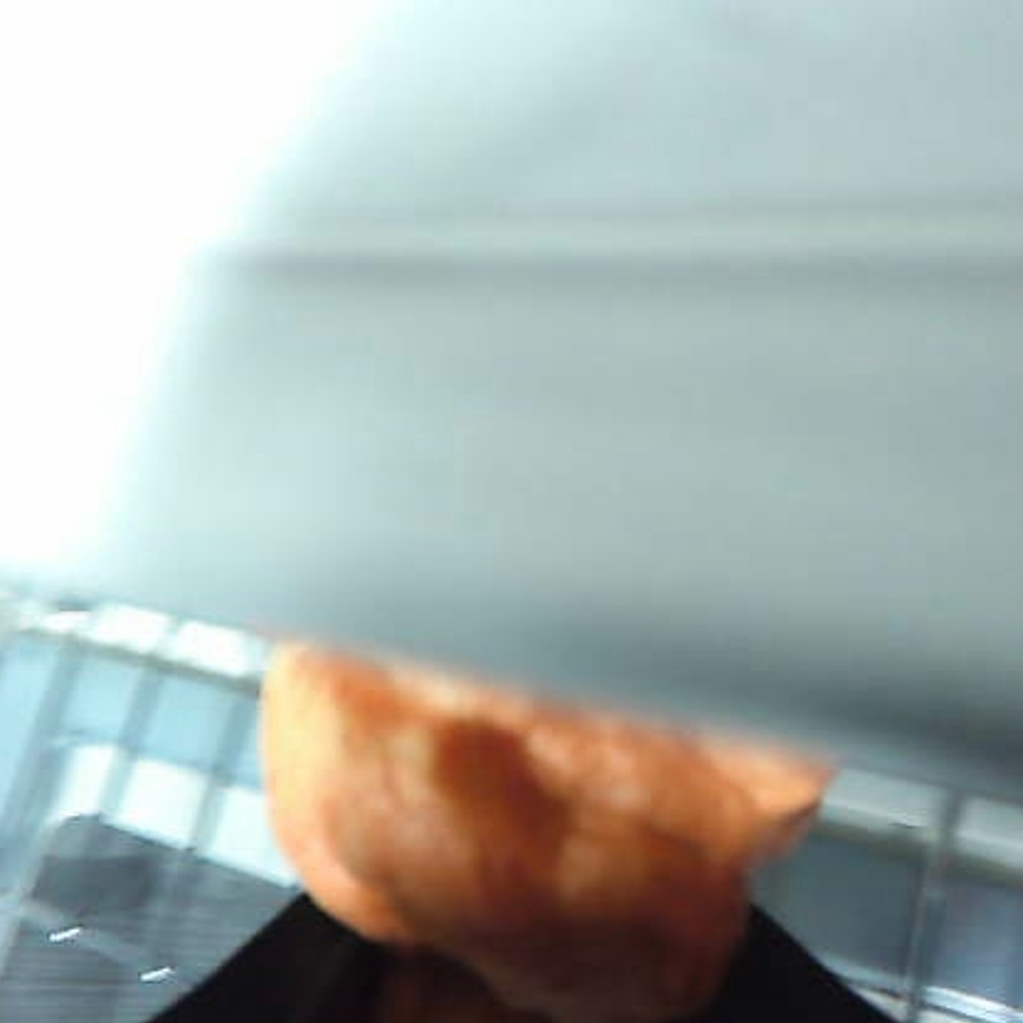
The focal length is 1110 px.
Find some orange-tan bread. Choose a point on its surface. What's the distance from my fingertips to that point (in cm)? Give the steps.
Where the fingertips would meet: at (521, 855), depth ≈ 12.3 cm
Orange-tan bread: at (550, 844), depth ≈ 7.9 cm
Forward = object depth − fingertip depth = 7.9 − 12.3 = -4.4 cm
Right of the fingertips ≈ 0.2 cm
Down from the fingertips ≈ -1.1 cm
Total distance = √(forward² + right² + down²) = √((-4.4)² + 0.2² + (-1.1)²) = 4.5 cm
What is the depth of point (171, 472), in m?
0.150
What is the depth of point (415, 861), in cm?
7.9
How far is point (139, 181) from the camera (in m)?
0.148
